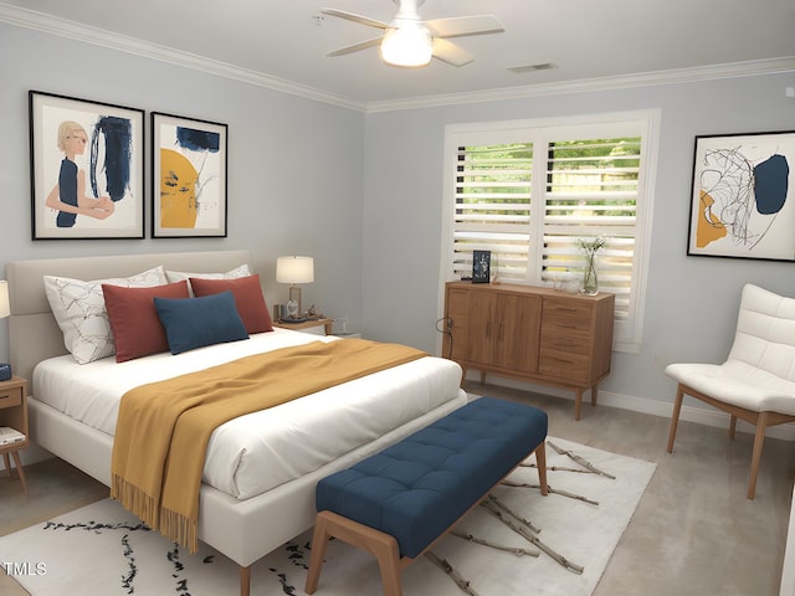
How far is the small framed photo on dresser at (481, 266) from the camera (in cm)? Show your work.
Opposite edges: (481, 249), (480, 283)
Actual size: about 28.0 cm
Size in the image = sqrt((481 - 480)^2 + (283 - 249)^2) = 34 px
Focal length: about 610 px
Depth = focal length * actual size / size in the image = 610 * 28.0 / 34 = 502.4 cm
